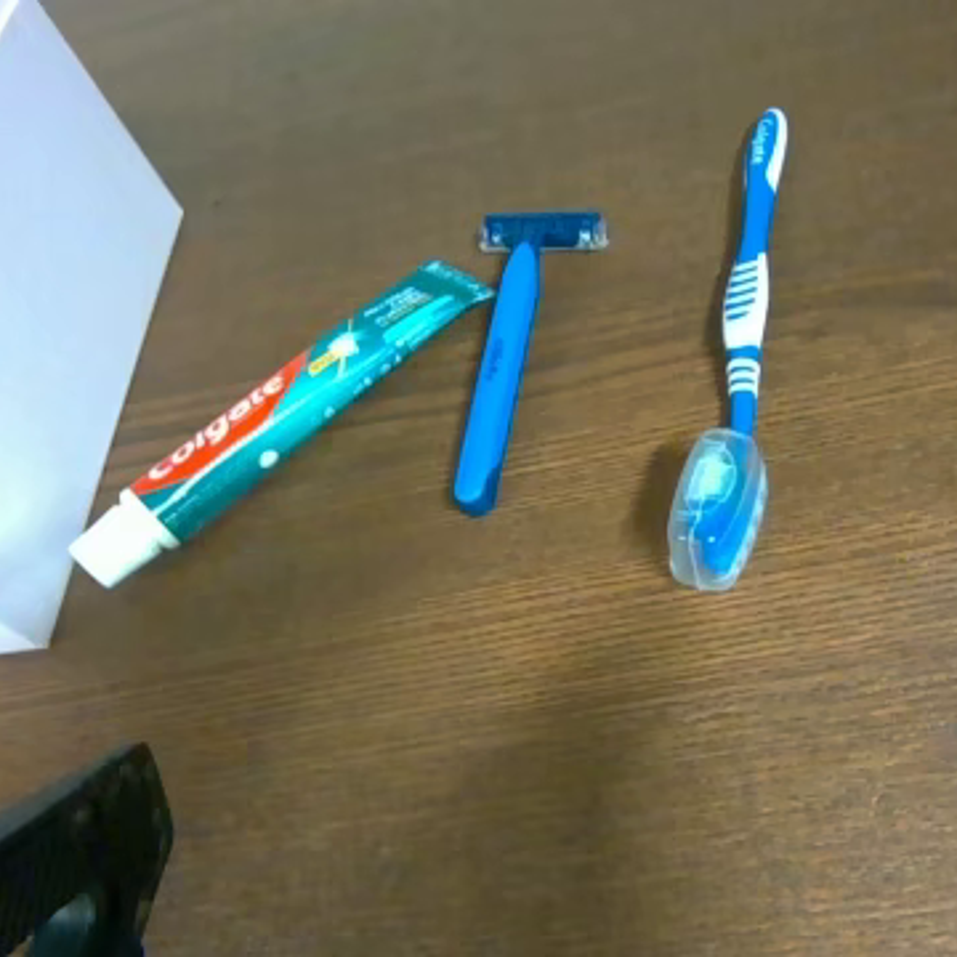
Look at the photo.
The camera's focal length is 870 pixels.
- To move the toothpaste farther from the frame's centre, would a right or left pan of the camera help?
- Right
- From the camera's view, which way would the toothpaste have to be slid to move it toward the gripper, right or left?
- Right
